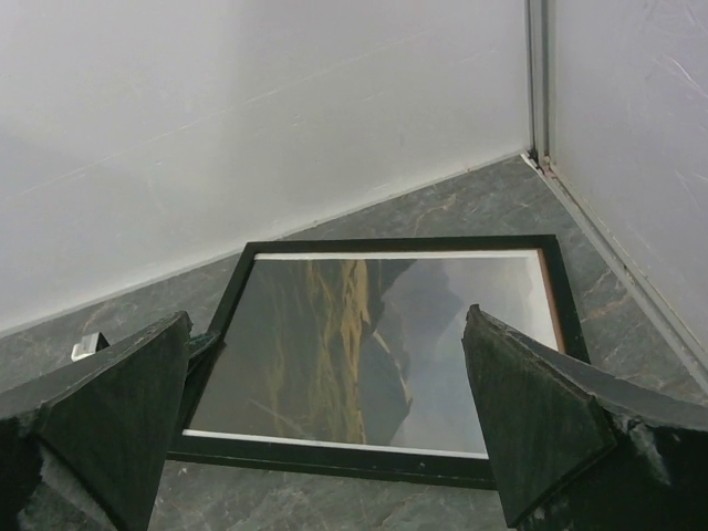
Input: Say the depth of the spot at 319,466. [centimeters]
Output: 54.4 cm
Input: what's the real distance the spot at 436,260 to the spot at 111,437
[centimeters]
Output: 62.9 cm
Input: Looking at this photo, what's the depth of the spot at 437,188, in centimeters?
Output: 79.6 cm
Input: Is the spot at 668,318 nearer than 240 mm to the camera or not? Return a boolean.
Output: false
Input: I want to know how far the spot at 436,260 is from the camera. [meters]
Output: 0.697 m
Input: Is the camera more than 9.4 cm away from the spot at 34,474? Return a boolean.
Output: false
